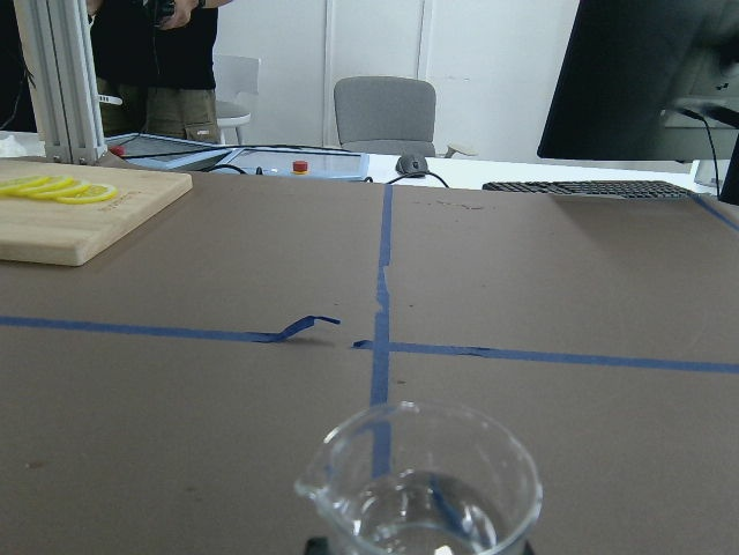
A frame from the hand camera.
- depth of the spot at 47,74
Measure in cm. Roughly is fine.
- around 63 centimetres
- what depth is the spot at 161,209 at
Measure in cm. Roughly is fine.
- around 55 centimetres
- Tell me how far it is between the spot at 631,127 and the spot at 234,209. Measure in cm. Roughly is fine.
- around 56 centimetres
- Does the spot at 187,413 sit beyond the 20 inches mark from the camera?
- no
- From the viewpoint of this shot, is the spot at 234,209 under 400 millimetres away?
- no
